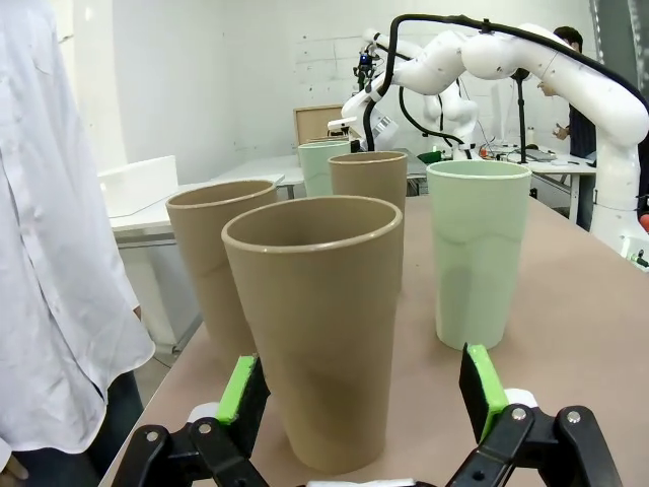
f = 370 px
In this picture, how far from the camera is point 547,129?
roughly 2.827m
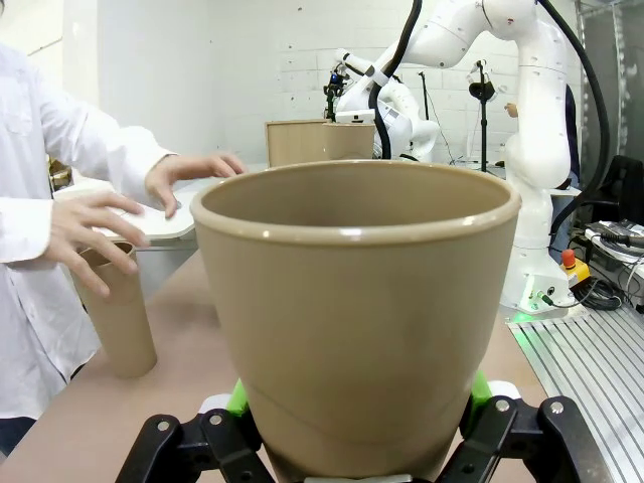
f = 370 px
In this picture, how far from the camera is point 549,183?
roughly 0.626m
